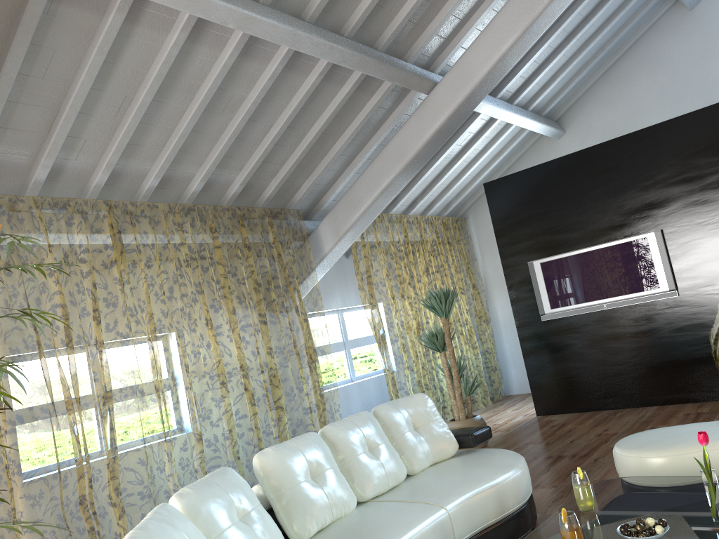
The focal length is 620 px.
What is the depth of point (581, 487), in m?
2.608
